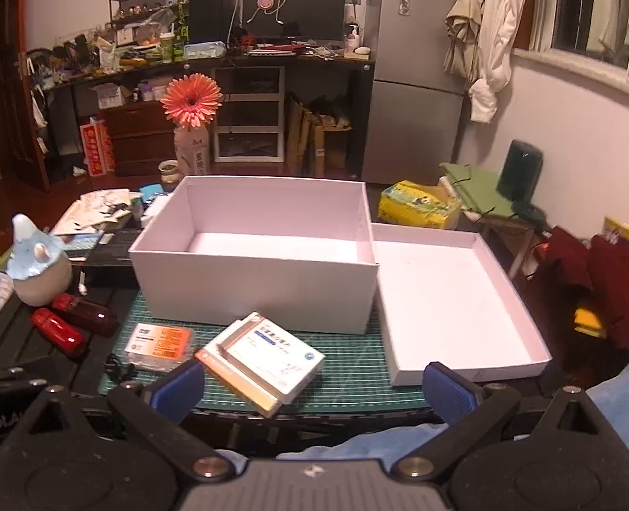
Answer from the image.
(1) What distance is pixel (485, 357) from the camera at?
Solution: 403 mm.
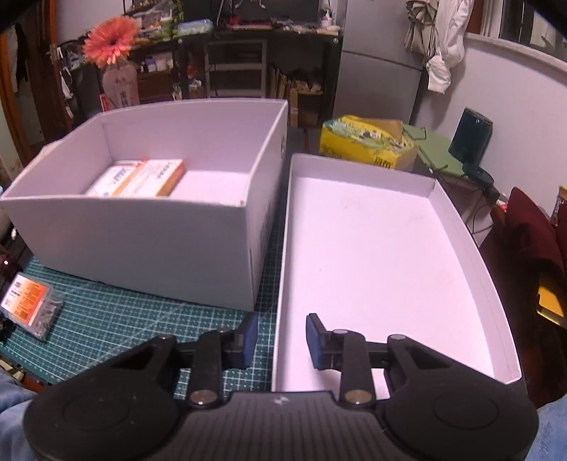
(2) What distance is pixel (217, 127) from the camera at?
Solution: 302 mm.
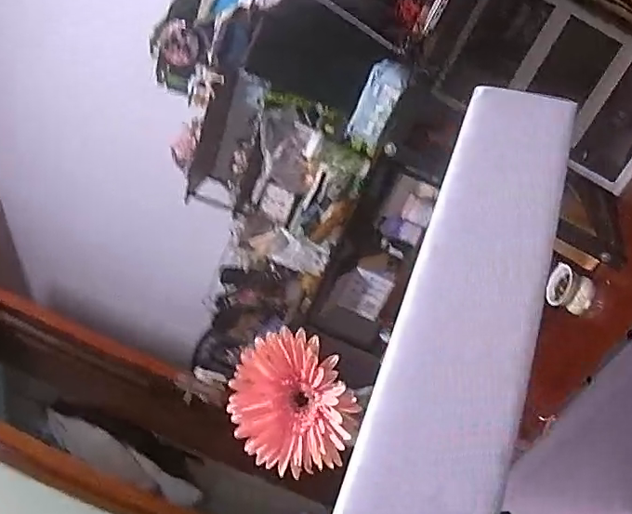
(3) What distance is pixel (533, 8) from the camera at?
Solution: 1730 mm.
